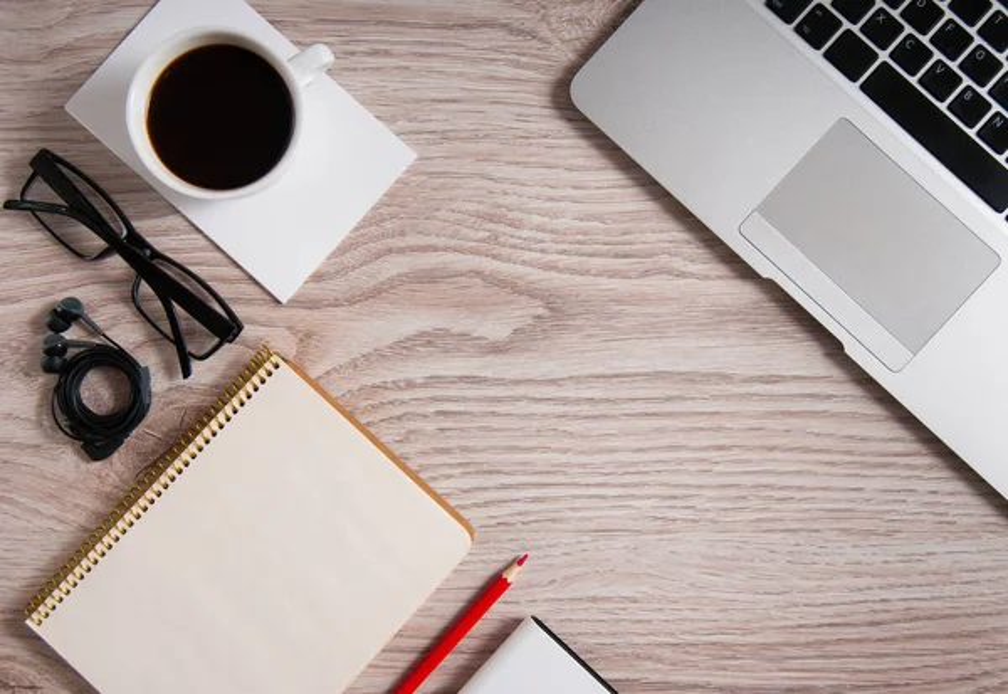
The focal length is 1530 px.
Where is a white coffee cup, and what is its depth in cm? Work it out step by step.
Location: (215, 36)
Edges: (128, 131), (331, 63)
Size in pixels = √((331 - 128)² + (131 - 63)²) = 214 px
Physical size ≈ 10.4 cm
Distance from the camera = focal length × physical size / size in pixels = 1530 × 10.4 / 214 = 74.4 cm
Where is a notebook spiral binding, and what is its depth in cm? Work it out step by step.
Location: (150, 488)
Edges: (29, 619), (274, 357)
Size in pixels = √((274 - 29)² + (619 - 357)²) = 359 px
Physical size ≈ 18.4 cm
Distance from the camera = focal length × physical size / size in pixels = 1530 × 18.4 / 359 = 78.4 cm
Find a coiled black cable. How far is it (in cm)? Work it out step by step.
Location: (91, 420)
Edges: (88, 456), (111, 347)
Size in pixels = √((111 - 88)² + (456 - 347)²) = 111 px
Physical size ≈ 5.7 cm
Distance from the camera = focal length × physical size / size in pixels = 1530 × 5.7 / 111 = 78.6 cm
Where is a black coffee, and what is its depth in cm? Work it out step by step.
Location: (220, 116)
Edges: (150, 105), (293, 130)
Size in pixels = √((293 - 150)² + (130 - 105)²) = 145 px
Physical size ≈ 7.1 cm
Distance from the camera = focal length × physical size / size in pixels = 1530 × 7.1 / 145 = 74.9 cm
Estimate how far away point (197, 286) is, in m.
0.794
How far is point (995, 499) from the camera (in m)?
0.807
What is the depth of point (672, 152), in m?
0.780
